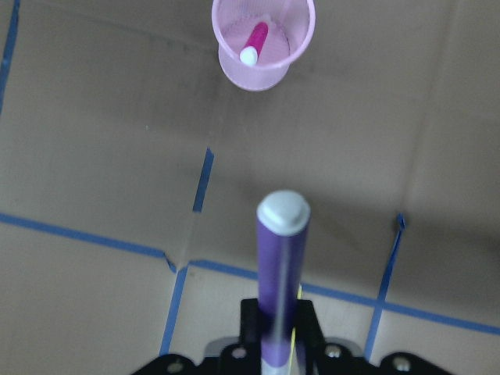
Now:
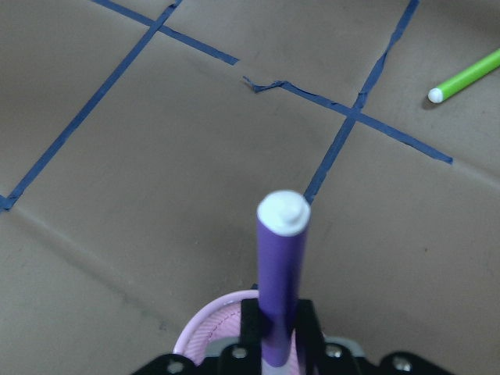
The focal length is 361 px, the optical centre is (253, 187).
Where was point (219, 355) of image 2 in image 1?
on the gripper
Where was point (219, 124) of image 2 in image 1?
out of view
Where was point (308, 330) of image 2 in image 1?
on the gripper
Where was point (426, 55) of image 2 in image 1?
out of view
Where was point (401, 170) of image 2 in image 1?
out of view
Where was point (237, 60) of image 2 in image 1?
out of view
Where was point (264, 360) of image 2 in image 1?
moved
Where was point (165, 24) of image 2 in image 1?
out of view
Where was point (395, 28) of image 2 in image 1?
out of view
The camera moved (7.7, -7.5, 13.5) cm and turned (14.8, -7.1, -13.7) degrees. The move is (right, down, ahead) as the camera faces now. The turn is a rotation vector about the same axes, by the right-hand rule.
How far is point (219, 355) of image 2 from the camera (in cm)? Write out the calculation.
In image 1: it moves with the camera, so can't triangulate
Depth ≈ 11.8 cm
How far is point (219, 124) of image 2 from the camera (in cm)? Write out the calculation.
In image 1: out of view, so can't triangulate
Depth ≈ 36.0 cm
